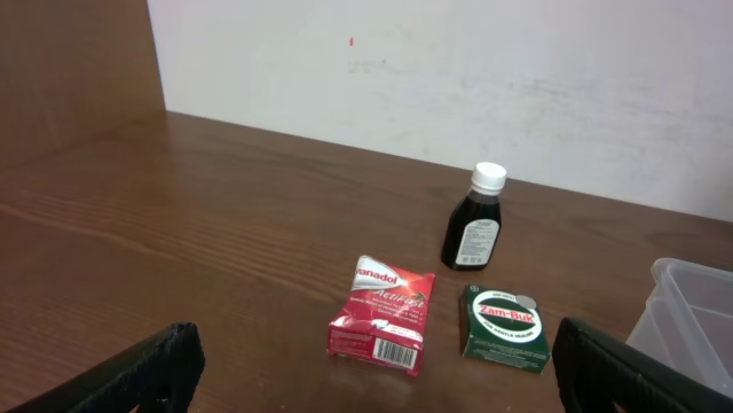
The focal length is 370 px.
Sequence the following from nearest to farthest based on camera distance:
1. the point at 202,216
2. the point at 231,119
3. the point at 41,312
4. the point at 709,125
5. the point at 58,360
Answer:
the point at 58,360 < the point at 41,312 < the point at 202,216 < the point at 709,125 < the point at 231,119

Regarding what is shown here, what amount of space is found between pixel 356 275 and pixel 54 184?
0.414 m

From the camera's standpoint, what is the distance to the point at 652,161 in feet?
1.740

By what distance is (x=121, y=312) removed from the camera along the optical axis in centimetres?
29.8

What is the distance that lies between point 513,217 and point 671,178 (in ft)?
0.840

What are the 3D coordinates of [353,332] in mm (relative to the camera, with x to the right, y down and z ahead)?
(-12, 90, 269)

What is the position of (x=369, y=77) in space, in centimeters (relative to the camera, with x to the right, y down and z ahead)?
(-0.1, -20.1, 57.6)

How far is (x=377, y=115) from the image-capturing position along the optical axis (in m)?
0.603

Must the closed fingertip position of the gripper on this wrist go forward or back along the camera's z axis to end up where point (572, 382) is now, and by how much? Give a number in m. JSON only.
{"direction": "back", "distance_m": 0.019}

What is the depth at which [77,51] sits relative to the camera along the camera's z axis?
0.525 meters

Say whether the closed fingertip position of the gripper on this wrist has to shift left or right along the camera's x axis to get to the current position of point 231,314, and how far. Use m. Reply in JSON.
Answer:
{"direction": "left", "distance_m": 0.114}

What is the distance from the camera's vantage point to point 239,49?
60.9 centimetres

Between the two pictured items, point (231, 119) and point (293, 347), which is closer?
point (293, 347)

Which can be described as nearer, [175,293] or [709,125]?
[175,293]

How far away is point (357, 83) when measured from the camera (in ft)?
1.920

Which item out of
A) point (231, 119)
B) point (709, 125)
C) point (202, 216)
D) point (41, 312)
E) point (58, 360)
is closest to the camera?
point (58, 360)

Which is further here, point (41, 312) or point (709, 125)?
point (709, 125)

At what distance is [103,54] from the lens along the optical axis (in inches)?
22.21

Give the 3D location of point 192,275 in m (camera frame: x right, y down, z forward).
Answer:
(-0.164, 0.064, 0.343)

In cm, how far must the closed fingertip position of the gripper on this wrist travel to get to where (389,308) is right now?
19.2

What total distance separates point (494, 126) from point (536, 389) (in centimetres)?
39.2

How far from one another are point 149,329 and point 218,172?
276 mm

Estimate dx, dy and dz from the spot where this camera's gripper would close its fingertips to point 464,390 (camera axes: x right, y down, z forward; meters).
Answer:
(0.070, 0.101, 0.176)

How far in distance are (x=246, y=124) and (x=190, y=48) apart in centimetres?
15.2

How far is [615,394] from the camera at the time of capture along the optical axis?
0.064 m

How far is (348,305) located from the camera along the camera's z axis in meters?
0.280

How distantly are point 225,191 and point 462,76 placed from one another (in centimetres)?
36.8
